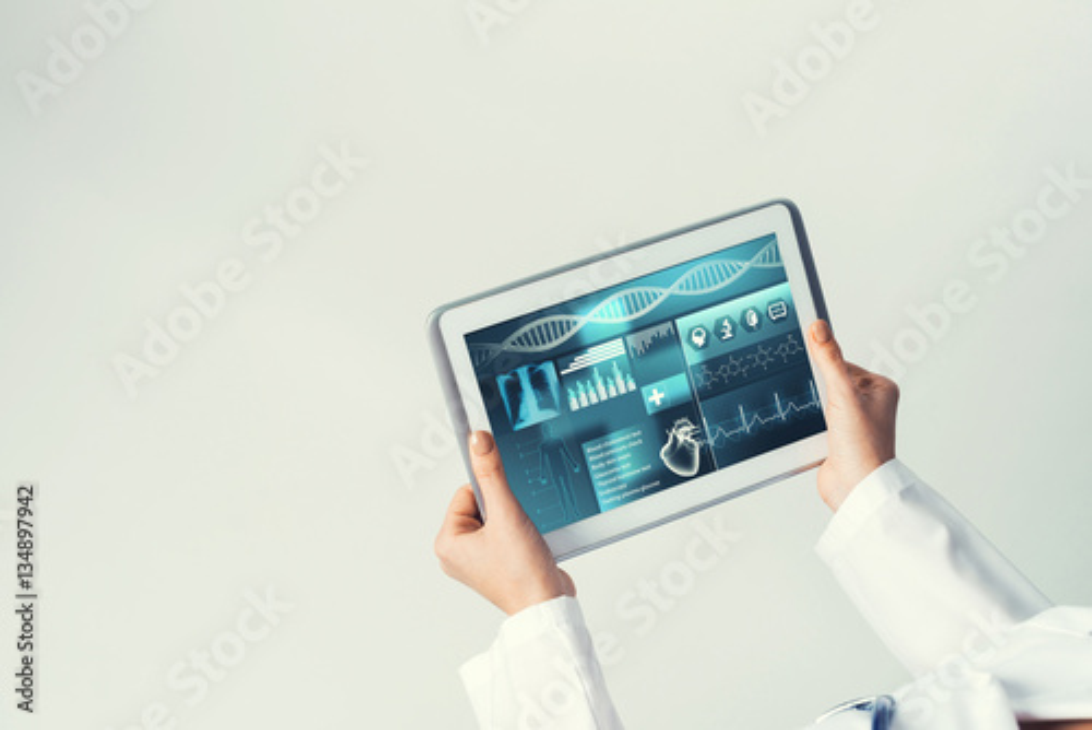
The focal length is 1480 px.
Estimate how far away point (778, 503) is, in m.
1.165
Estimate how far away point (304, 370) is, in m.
1.112
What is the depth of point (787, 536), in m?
1.172
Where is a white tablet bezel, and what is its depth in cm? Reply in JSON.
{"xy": [638, 267], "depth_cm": 94.0}
